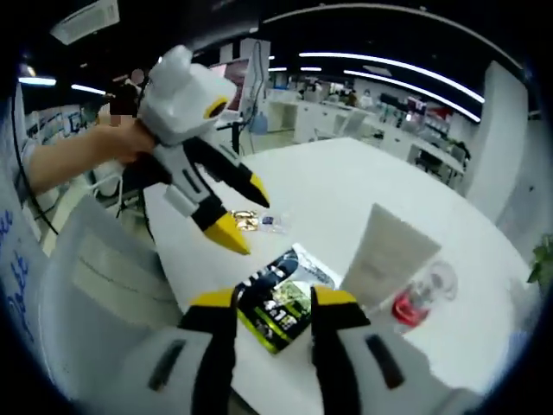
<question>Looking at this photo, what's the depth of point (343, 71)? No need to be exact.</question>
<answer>393 centimeters.</answer>
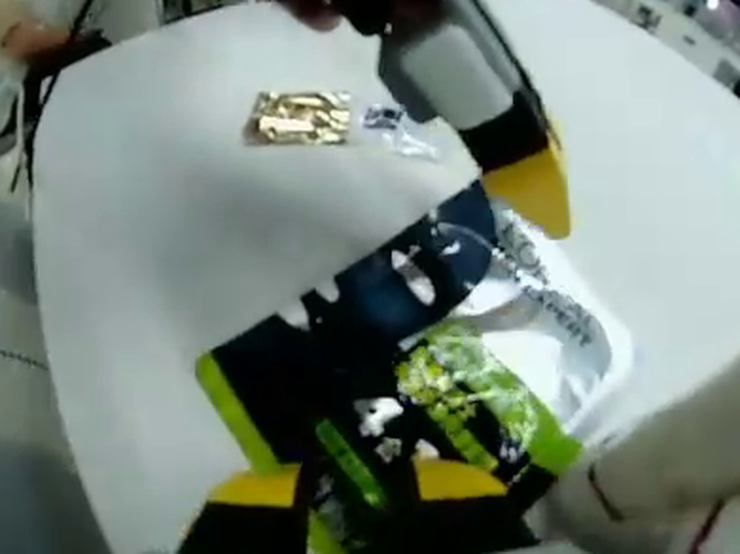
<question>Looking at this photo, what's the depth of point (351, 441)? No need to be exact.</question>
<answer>13 centimeters.</answer>
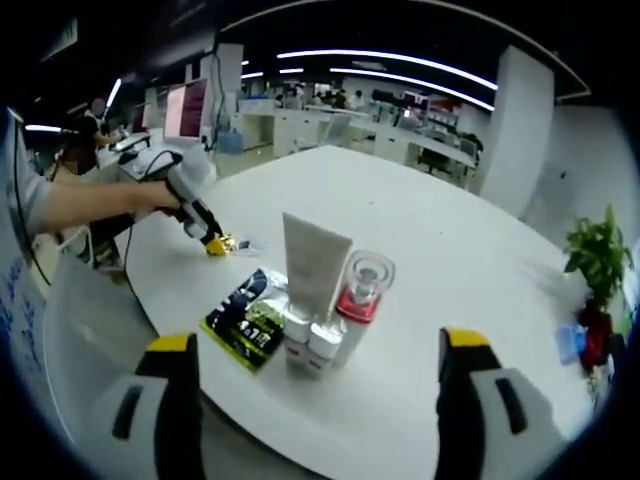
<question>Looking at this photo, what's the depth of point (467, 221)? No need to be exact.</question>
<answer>59 centimeters.</answer>
